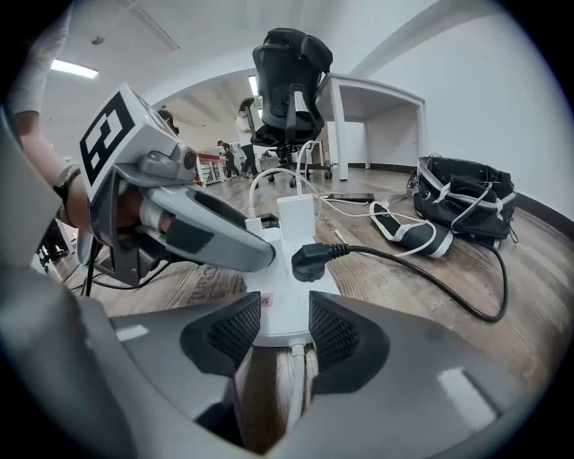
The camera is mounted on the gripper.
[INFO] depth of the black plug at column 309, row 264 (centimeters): 12.4
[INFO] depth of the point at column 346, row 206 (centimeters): 40.1
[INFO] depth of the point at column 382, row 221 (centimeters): 24.0
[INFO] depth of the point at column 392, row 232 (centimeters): 20.5
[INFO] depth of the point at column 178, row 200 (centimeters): 7.4
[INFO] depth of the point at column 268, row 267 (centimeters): 12.1
